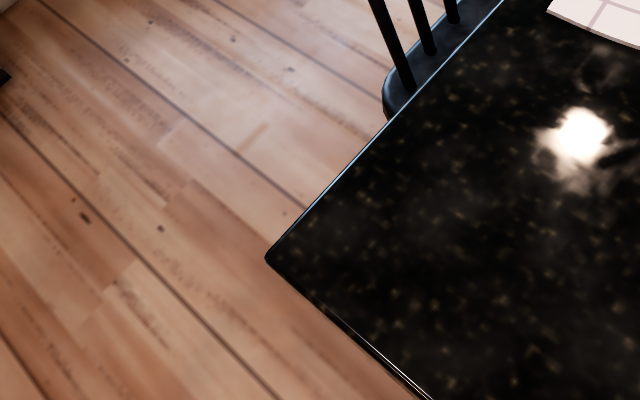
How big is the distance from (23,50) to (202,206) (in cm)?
99.9

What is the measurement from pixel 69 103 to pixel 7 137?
0.223m

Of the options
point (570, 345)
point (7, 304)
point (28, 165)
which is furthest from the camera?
point (28, 165)

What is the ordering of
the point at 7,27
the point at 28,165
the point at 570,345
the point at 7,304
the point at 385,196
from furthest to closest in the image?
the point at 7,27 > the point at 28,165 > the point at 7,304 > the point at 385,196 > the point at 570,345

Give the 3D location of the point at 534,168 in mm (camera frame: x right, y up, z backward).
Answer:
(114, 17, -260)

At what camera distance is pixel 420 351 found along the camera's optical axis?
0.231 metres

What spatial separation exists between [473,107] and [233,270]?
1.047m

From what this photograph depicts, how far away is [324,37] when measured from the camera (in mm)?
1538

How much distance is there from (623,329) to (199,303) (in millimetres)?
1122

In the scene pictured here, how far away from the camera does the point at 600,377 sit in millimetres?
214

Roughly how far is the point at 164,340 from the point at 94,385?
7.67 inches

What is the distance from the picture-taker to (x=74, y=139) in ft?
5.021

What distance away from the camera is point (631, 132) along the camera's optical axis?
0.853 ft

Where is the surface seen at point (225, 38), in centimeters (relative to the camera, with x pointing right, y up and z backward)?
(-31.0, 53.0, -160.7)

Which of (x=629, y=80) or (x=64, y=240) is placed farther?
(x=64, y=240)

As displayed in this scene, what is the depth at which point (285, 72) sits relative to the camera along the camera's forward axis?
4.934 ft

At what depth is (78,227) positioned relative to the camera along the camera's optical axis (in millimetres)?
1389

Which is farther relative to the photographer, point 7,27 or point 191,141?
point 7,27

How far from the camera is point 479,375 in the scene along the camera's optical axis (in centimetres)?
22.3

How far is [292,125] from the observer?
1.416 meters

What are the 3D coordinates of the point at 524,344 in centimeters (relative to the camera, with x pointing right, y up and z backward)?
(9.4, -6.6, -22.5)

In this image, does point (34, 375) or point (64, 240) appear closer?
point (34, 375)

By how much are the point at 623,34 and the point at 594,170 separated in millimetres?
91
